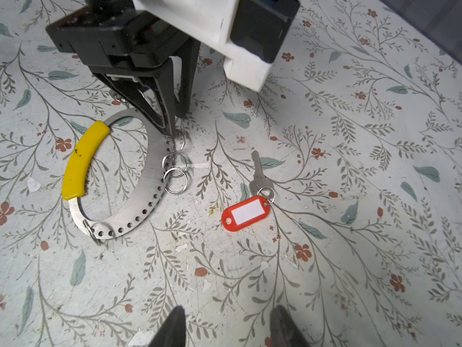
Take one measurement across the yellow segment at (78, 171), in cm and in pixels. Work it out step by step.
Actual size ≈ 8.1 cm
Endpoints: (66, 200), (100, 120)
Size in the image = √((100 - 66)² + (200 - 120)²) = 87 px
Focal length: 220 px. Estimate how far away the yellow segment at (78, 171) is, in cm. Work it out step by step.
Depth = focal length × actual size / size in the image = 220 × 8.1 / 87 = 20.5 cm
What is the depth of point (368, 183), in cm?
23.9
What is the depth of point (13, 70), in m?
0.244
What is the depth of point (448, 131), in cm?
28.1
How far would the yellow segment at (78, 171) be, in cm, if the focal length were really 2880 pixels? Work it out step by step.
Depth = focal length × actual size / size in the image = 2880 × 8.1 / 87 = 268.1 cm
